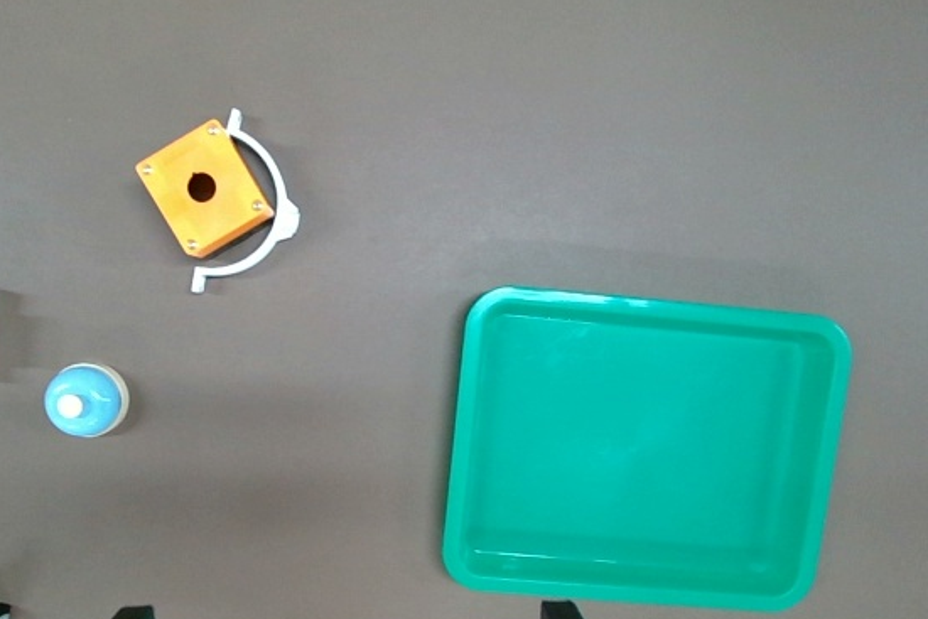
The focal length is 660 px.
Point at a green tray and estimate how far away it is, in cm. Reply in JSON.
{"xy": [645, 451], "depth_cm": 57.8}
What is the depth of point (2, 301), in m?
0.552
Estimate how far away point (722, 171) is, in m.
0.552
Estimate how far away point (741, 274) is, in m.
0.563
